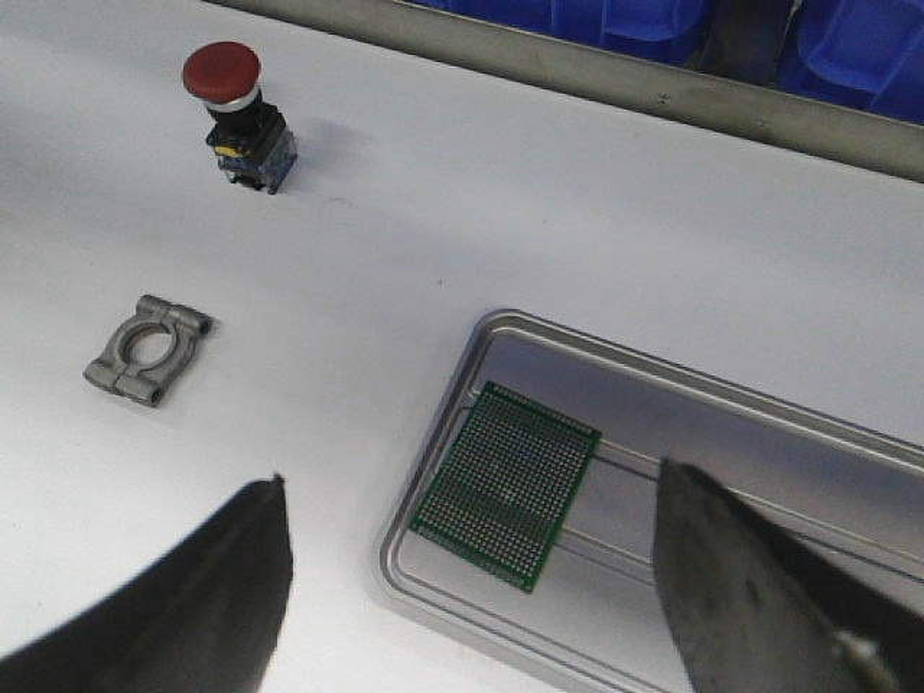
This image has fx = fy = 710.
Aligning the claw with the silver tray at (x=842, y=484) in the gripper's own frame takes 16.5 cm to the right and 10.3 cm down.
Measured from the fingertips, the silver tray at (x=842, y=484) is 26.1 cm away.
